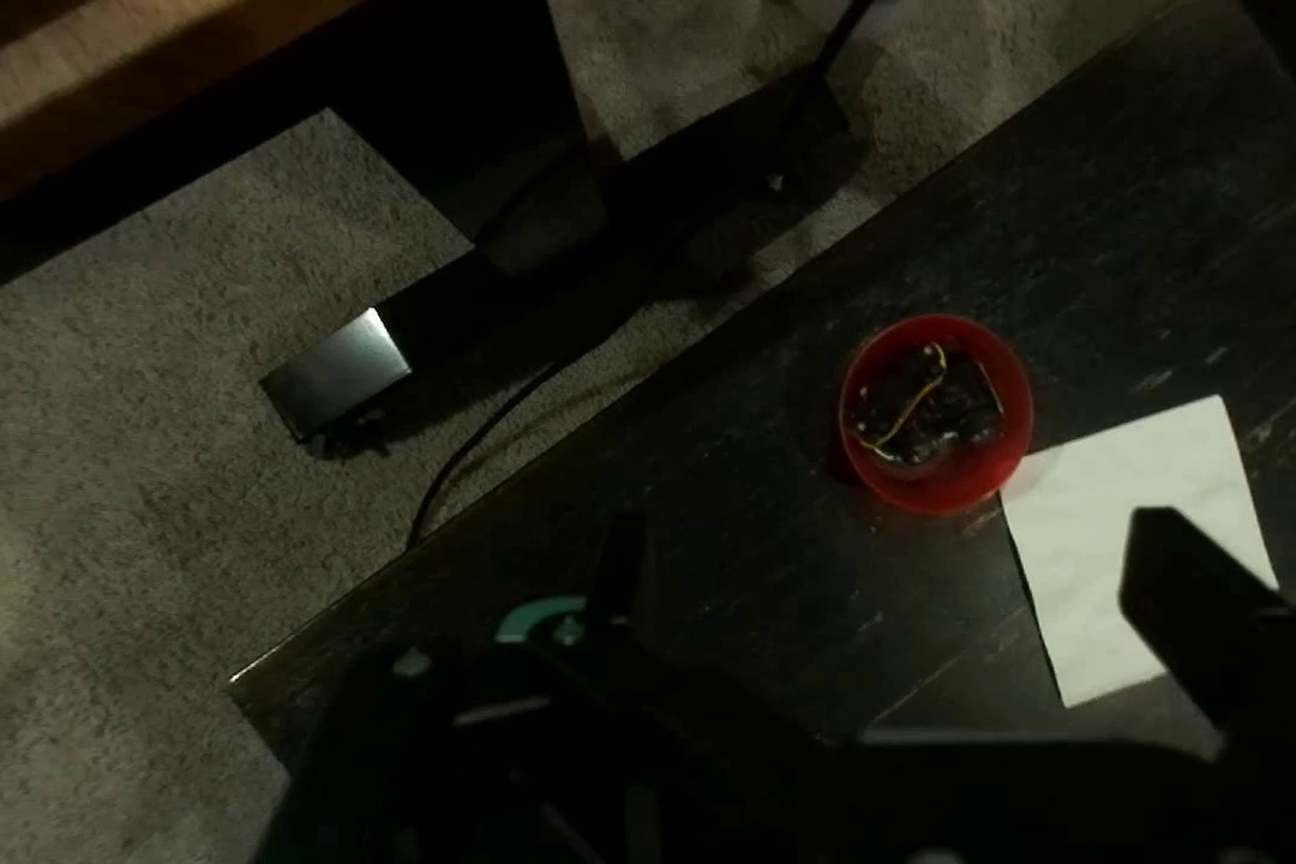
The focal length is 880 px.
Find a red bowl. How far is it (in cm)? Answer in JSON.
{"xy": [937, 487], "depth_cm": 55.3}
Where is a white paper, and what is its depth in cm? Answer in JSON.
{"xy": [1156, 463], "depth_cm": 58.7}
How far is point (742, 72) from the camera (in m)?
0.974
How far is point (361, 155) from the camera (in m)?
0.999
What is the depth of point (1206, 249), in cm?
59.2
